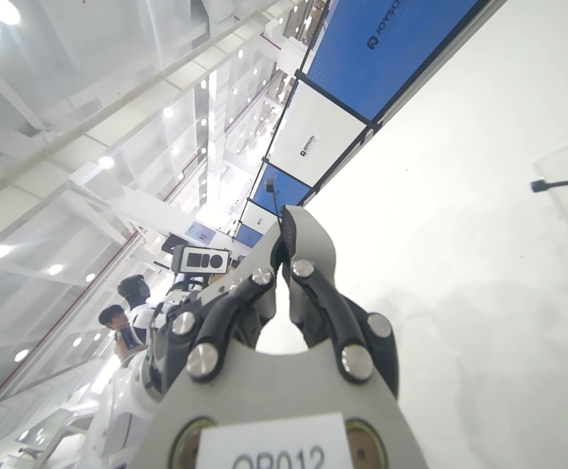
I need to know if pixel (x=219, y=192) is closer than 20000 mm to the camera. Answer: Yes
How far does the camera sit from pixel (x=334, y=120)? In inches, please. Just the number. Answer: 96.0
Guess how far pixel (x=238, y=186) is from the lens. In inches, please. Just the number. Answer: 313.8
